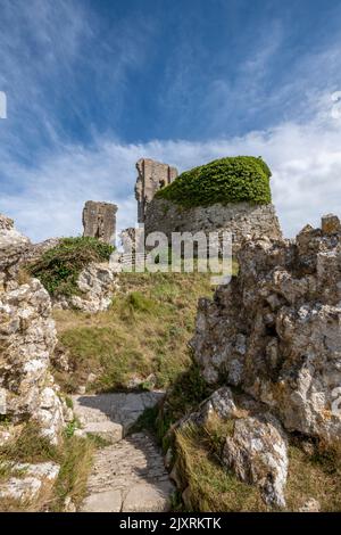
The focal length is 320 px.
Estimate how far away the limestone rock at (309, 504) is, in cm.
306.6
